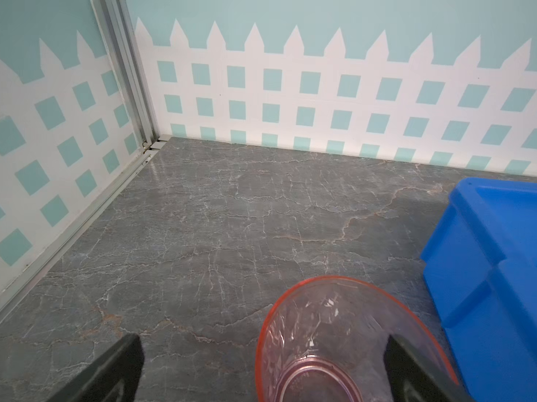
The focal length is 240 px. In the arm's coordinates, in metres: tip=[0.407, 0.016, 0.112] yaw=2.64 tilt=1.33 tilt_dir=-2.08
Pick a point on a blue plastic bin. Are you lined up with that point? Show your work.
Blue plastic bin: pixel (516, 250)
Spot straight below the gripper: (259, 365)
Gap right in the image ≈ 0.148 m
Gap up in the image ≈ 0.051 m
Image right, in the arm's axes = (cos(yaw), sin(yaw)) = (cos(2.64), sin(2.64)) = (-0.877, 0.481)
Image up, in the arm's axes = (-sin(yaw), cos(yaw)) = (-0.481, -0.877)
Move = gap right × image right + gap up × image up = 0.148 × (-0.877, 0.481) + 0.051 × (-0.481, -0.877) = (-0.154, 0.026) m
Goal = tip + move = (0.407, 0.016) + (-0.154, 0.026) = (0.253, 0.042) m
Distance to move = √((-0.154)² + 0.026²) = 0.156 m
Lined up (within 0.02 m)? 0.156 ≥ 0.02, so no
